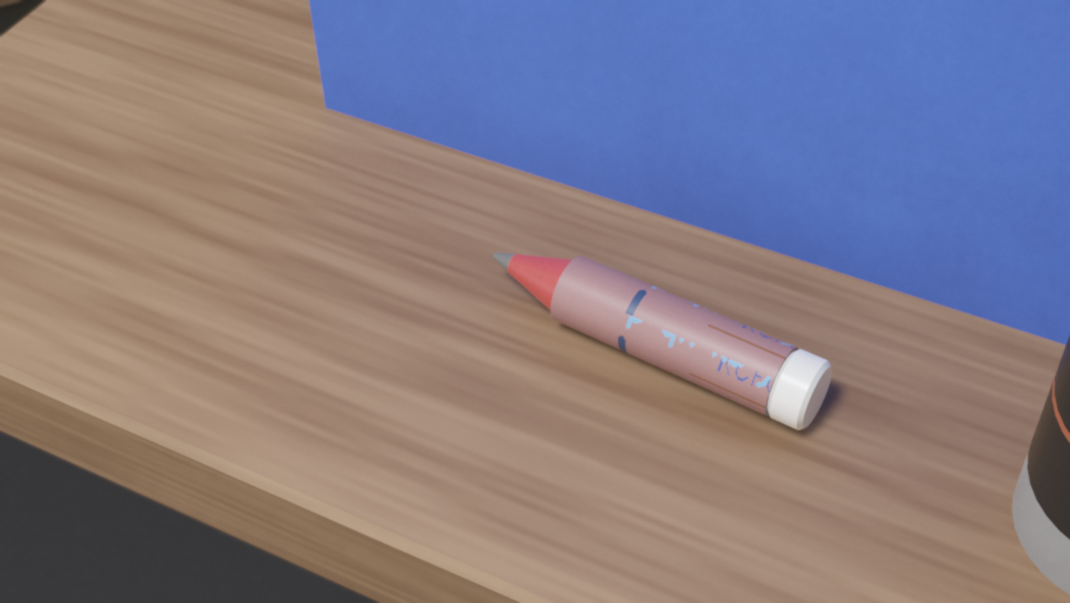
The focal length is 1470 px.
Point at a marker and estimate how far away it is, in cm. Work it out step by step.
Position in the image: (677, 335)
Opposite edges: (493, 258), (823, 399)
Size in pixels = √((823 - 493)² + (399 - 258)²) = 359 px
Actual size ≈ 8.6 cm
Depth = focal length × actual size / size in pixels = 1470 × 8.6 / 359 = 35.2 cm
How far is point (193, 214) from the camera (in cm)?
38.2
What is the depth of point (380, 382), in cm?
34.1
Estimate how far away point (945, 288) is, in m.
0.350
